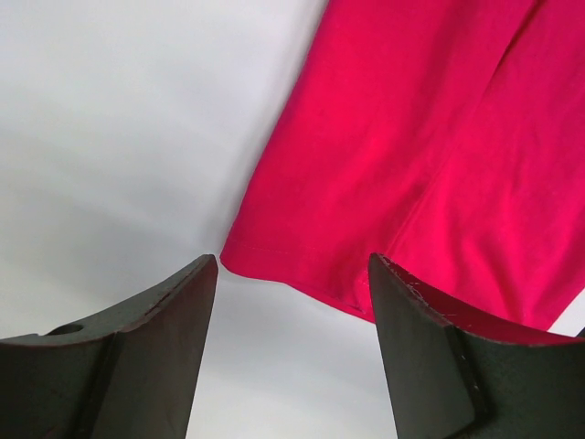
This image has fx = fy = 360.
Tell me the distance between the camera and the spot at pixel x=433, y=358.
A: 123 mm
B: 36 mm
C: 55 mm
D: 82 mm
Answer: D
Tell me the distance between the camera and the spot at pixel x=257, y=244.
A: 217 mm
B: 417 mm
Answer: A
Tell me the distance between the camera and the spot at pixel x=50, y=39.
A: 187 mm
B: 99 mm
C: 52 mm
Answer: A
Tell me the distance between the camera and the spot at pixel x=519, y=278.
A: 500 mm
B: 231 mm
Answer: B
Tell me the distance between the camera and the spot at pixel x=473, y=343.
A: 63 mm
B: 100 mm
Answer: A
